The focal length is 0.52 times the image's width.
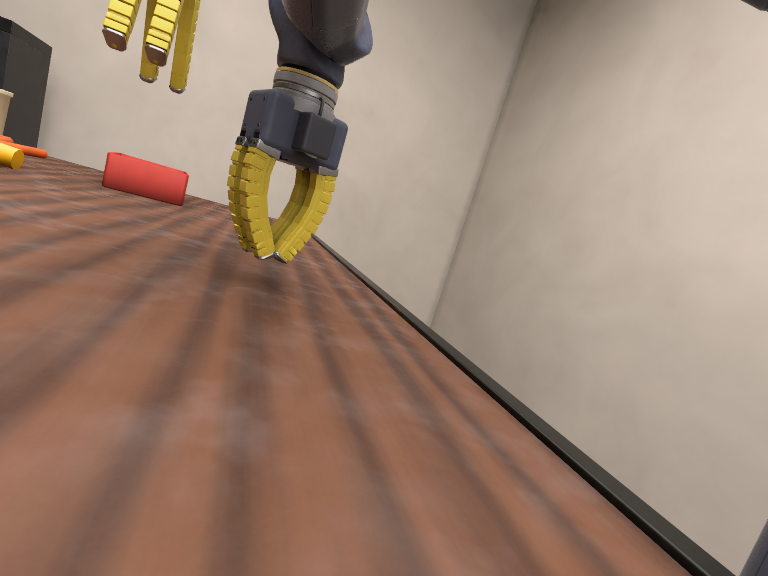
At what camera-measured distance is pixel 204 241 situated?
1.888ft

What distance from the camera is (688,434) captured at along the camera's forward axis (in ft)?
3.770

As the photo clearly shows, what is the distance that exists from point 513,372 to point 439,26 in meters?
1.810

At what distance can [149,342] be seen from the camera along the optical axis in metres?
0.227

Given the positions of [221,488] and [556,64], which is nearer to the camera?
[221,488]

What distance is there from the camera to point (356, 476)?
0.167 m

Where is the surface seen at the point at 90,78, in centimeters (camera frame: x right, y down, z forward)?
(-126.2, -90.1, 177.4)

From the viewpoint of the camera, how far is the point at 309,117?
1.226 feet

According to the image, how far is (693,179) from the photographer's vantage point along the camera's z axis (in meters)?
1.291

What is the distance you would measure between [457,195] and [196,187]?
1420 millimetres

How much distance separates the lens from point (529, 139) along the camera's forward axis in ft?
6.879

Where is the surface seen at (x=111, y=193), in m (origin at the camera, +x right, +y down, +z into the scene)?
(-0.511, -0.177, 0.774)

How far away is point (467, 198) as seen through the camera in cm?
247.5

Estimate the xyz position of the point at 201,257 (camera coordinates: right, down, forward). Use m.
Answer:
(-0.209, -0.035, 0.472)

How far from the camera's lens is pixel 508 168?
220.9 centimetres

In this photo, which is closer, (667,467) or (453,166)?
(667,467)

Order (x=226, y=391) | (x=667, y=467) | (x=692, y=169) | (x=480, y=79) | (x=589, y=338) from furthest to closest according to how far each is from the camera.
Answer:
(x=480, y=79) → (x=589, y=338) → (x=692, y=169) → (x=667, y=467) → (x=226, y=391)

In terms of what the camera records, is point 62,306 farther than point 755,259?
No

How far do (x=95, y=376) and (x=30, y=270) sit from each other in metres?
0.157

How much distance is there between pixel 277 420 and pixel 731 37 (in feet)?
5.825

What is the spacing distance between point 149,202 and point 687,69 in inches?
66.51

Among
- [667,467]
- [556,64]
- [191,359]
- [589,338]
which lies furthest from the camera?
[556,64]

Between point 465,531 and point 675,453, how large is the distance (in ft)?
4.408
